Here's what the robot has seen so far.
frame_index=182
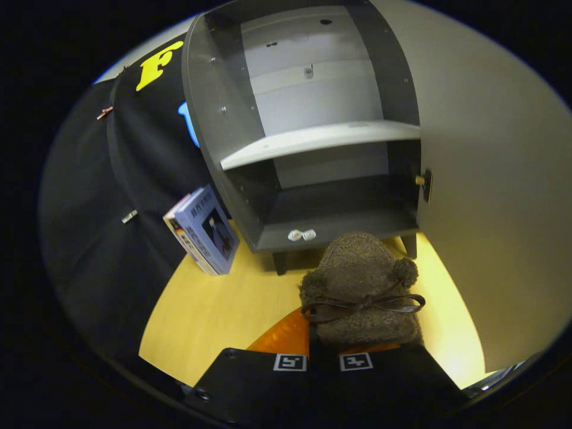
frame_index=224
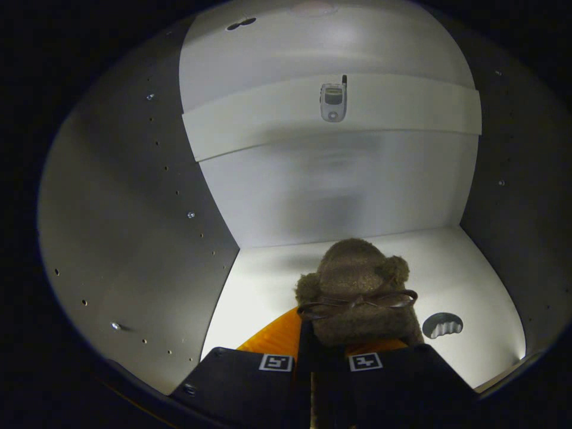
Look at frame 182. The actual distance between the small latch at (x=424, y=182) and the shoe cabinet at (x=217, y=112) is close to 36.9 centimeters.
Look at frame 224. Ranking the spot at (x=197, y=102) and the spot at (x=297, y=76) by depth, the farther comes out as the spot at (x=197, y=102).
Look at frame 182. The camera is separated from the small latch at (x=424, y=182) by 24.1 centimeters.
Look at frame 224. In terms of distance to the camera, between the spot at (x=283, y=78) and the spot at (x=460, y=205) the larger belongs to the spot at (x=460, y=205).
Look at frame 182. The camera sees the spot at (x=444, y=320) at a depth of 20.8 centimeters.
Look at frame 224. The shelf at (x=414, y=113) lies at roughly 14.2 centimeters from the camera.
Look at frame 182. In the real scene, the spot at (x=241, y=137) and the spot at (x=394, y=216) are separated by 36.6 centimeters, point to point.
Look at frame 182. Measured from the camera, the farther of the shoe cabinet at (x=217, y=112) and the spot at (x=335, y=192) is the spot at (x=335, y=192).
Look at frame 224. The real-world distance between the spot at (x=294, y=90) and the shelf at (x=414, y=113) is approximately 12.4 centimeters.
